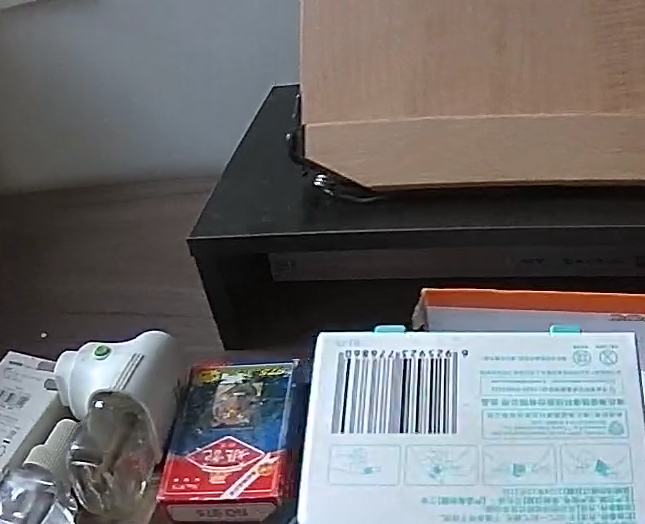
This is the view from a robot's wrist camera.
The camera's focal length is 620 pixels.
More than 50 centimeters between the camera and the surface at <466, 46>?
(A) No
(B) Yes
(A) No

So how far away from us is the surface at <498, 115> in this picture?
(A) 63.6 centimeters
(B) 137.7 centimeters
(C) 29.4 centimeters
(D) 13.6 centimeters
(C) 29.4 centimeters

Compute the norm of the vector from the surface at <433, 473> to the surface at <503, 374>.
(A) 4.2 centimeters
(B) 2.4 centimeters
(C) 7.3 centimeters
(B) 2.4 centimeters

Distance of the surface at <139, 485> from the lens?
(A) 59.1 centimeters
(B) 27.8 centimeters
(B) 27.8 centimeters

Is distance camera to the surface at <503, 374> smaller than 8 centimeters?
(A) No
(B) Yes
(A) No

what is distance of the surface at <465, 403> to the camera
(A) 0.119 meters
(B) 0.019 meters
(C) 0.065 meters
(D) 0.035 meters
(A) 0.119 meters

